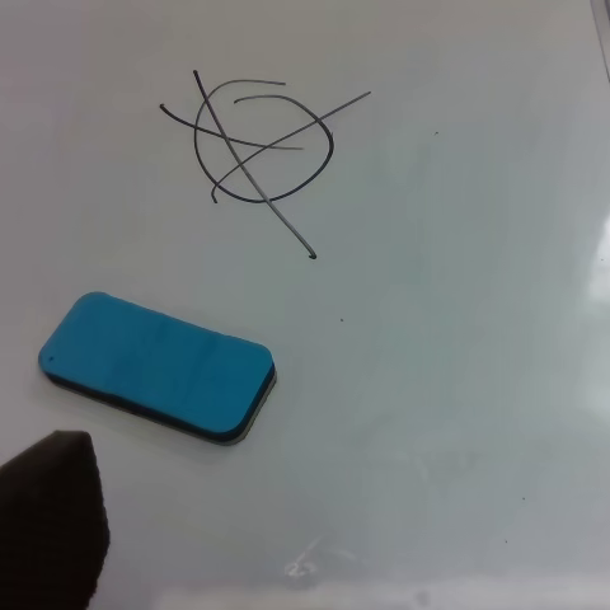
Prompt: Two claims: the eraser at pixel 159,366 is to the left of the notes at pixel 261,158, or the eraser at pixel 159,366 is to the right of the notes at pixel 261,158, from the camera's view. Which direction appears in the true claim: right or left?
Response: left

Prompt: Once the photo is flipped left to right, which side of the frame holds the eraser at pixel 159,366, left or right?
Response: right

